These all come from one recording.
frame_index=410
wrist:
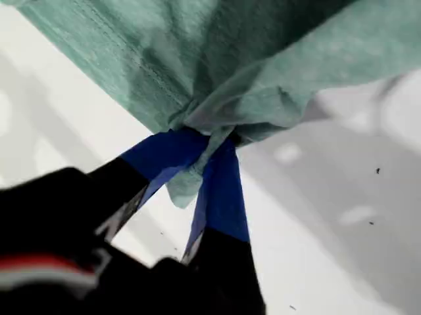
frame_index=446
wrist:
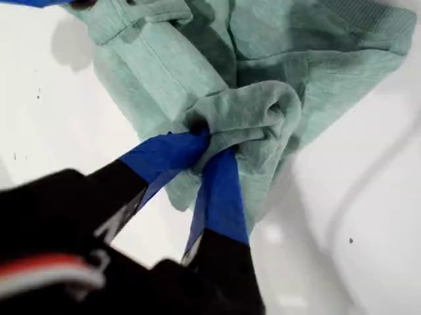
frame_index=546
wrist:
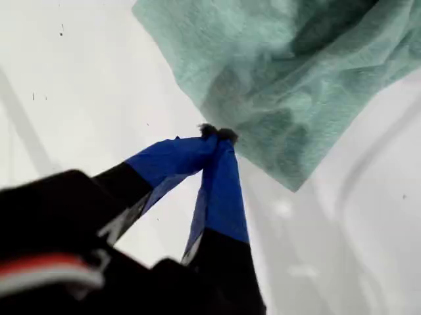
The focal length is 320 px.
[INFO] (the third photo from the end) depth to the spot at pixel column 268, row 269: 18 cm.
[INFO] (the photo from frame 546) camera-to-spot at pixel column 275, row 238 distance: 24 cm.
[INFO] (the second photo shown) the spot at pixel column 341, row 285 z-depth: 21 cm.
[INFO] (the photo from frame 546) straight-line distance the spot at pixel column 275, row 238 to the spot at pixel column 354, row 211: 6 cm.
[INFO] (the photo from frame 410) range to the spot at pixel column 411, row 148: 11 cm.
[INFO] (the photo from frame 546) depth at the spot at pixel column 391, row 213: 20 cm.
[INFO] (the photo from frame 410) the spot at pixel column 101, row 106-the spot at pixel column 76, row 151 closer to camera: The spot at pixel column 101, row 106.
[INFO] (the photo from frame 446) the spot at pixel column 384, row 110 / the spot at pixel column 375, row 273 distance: 10 cm.
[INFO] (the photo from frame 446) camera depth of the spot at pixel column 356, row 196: 20 cm.
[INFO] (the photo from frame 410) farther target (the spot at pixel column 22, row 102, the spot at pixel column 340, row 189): The spot at pixel column 22, row 102.
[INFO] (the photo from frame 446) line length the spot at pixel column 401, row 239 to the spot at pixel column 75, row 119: 27 cm.
